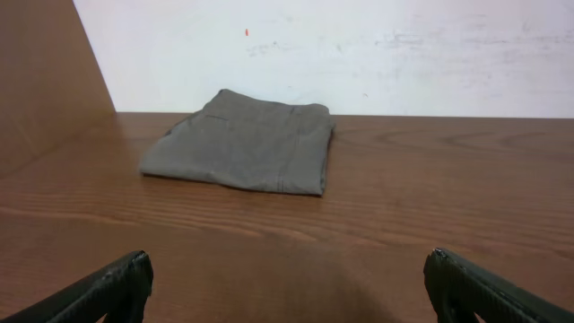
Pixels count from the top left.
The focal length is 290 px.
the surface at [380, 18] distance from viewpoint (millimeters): 505
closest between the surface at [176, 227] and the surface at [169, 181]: surface at [176, 227]
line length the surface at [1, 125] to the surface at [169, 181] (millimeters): 309
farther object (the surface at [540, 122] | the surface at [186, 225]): surface at [540, 122]
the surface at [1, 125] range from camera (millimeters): 475
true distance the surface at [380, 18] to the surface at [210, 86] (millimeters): 361
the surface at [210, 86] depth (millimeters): 624
